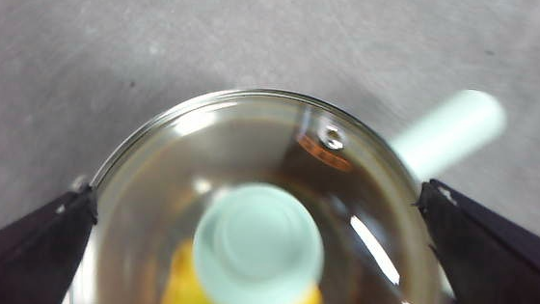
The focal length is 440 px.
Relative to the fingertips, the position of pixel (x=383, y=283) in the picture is lower.
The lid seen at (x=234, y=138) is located 9.4 centimeters from the end effector's fingertips.
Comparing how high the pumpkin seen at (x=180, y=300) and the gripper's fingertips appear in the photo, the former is lower.
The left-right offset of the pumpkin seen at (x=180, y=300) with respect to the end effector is 3.6 centimeters to the left.
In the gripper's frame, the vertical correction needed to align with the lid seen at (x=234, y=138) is 2.7 centimeters down.
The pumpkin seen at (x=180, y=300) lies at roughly 19.4 centimeters from the camera.
